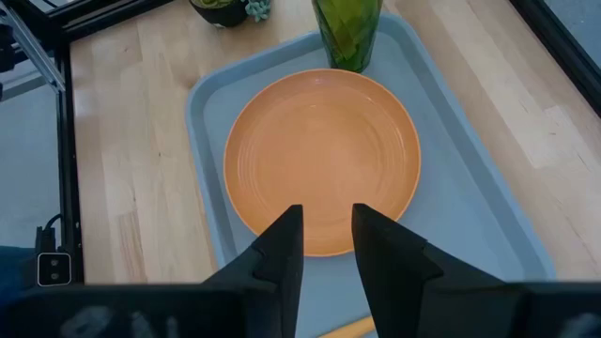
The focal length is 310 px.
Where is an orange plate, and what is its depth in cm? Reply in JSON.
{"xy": [322, 148], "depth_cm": 41.3}
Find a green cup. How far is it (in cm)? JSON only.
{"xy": [347, 17], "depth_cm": 33.5}
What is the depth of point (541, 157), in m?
0.370
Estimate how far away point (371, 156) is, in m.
0.395
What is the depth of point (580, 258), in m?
0.331
